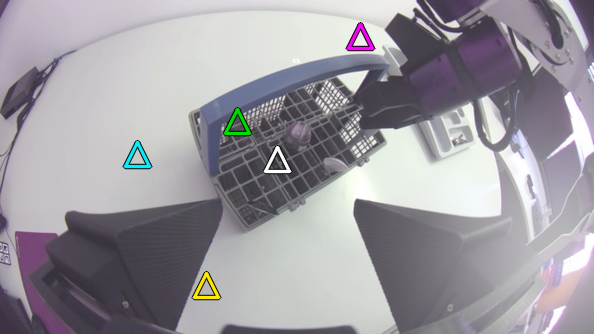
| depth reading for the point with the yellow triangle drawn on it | 10 inches |
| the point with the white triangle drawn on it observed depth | 9 inches |
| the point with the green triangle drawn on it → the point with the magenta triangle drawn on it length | 24 inches |
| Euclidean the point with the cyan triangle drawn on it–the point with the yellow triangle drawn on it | 10 inches |
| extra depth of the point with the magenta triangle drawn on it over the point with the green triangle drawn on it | 15 inches |
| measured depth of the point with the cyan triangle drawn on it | 12 inches |
